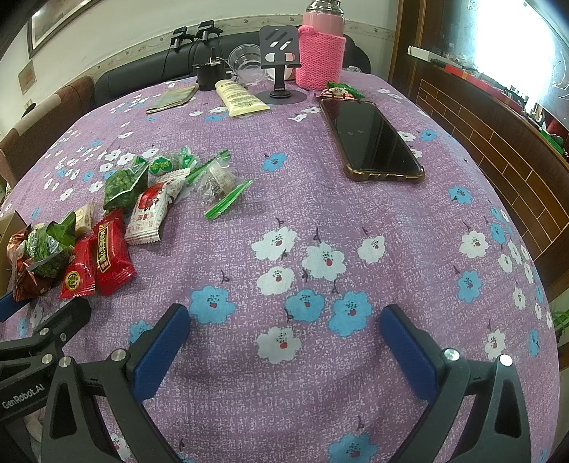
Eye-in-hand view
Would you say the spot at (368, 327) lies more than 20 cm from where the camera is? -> no
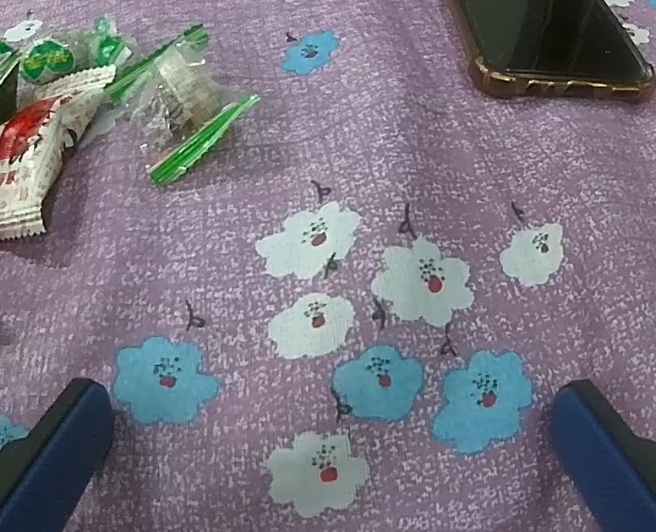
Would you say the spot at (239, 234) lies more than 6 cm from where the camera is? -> yes
